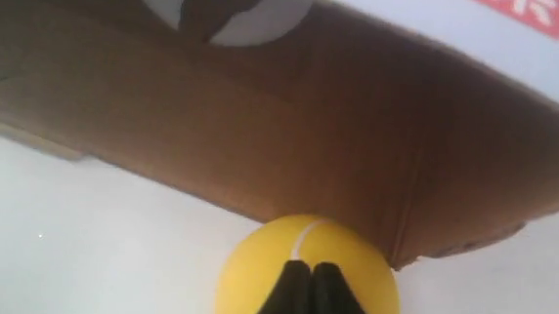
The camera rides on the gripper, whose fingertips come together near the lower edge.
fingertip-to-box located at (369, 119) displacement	Right by 1.1 inches; up by 0.8 inches; forward by 3.9 inches
